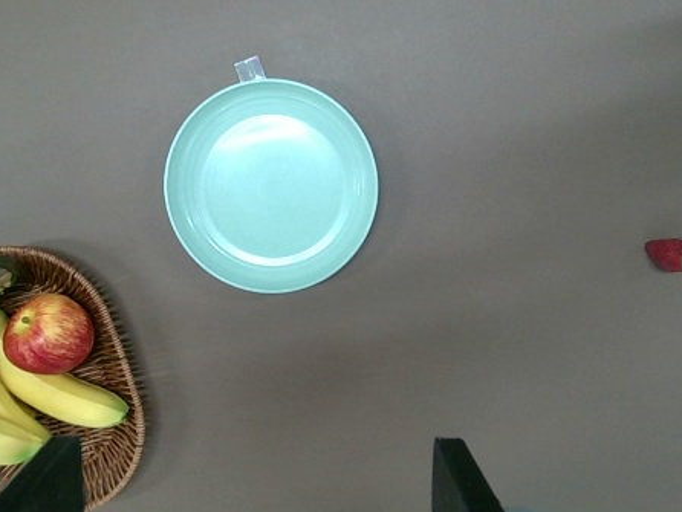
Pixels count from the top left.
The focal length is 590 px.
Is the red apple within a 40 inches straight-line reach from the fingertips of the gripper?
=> yes
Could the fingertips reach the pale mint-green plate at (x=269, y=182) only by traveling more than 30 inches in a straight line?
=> no
